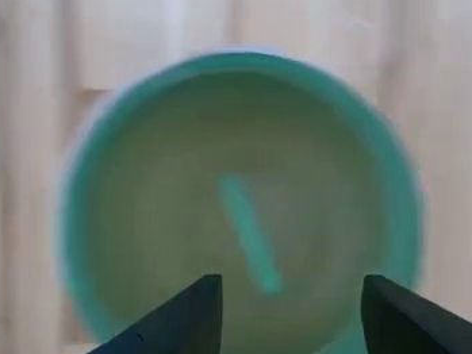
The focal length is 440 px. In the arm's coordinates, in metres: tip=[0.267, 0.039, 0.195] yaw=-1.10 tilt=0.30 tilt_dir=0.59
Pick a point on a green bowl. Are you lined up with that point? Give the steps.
Green bowl: pixel (244, 233)
Going straight down, the gripper lands at: (275, 238)
Error right in the picture ≈ -0.019 m
Error up in the picture ≈ 0.004 m
Picture right, in the arm's axes = (cos(yaw), sin(yaw)) = (cos(-1.10), sin(-1.10)) = (0.454, -0.891)
Picture up, in the arm's axes = (-sin(yaw), cos(yaw)) = (0.891, 0.454)
Move = error right × picture right + error up × picture up = -0.019 × (0.454, -0.891) + 0.004 × (0.891, 0.454) = (-0.005, 0.019) m
Goal = tip + move = (0.267, 0.039) + (-0.005, 0.019) = (0.262, 0.058) m
Length of the move = √((-0.005)² + 0.019²) = 0.01965 m
Lined up (within 0.02 m)? 0.01965 < 0.02, so yes
